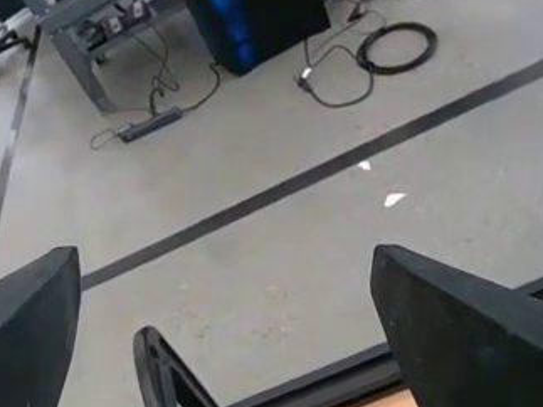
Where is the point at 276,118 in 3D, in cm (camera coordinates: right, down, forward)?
(1.2, -30.8, 199.8)

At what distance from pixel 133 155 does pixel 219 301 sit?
2.998 feet

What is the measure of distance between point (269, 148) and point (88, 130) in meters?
1.04

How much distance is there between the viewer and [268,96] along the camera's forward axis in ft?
6.93

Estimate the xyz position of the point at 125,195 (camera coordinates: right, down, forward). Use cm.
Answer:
(-55.0, -2.7, 199.5)

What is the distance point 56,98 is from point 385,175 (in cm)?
201.1

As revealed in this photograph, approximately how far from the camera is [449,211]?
147.2 centimetres

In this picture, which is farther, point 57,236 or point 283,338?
point 57,236

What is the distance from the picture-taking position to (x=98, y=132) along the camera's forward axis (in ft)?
7.93

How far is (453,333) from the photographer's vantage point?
8.6cm

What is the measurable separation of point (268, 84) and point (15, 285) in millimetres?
2144

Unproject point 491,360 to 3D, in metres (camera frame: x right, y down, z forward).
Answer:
(0.028, 0.021, 0.078)

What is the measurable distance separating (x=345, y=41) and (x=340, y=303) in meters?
1.20

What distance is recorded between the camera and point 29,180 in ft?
7.68

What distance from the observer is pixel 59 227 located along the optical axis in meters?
2.01

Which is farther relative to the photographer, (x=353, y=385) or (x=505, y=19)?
(x=505, y=19)

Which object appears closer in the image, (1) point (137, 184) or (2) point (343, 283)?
(2) point (343, 283)

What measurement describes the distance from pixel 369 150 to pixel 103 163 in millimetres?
1112

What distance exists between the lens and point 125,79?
8.818 feet

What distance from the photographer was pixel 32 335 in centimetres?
7.7

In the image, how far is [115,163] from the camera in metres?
2.19

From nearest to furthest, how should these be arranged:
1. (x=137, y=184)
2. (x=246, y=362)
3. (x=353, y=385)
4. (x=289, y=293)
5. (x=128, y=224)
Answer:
1. (x=353, y=385)
2. (x=246, y=362)
3. (x=289, y=293)
4. (x=128, y=224)
5. (x=137, y=184)

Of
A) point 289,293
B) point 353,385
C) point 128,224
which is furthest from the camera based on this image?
point 128,224
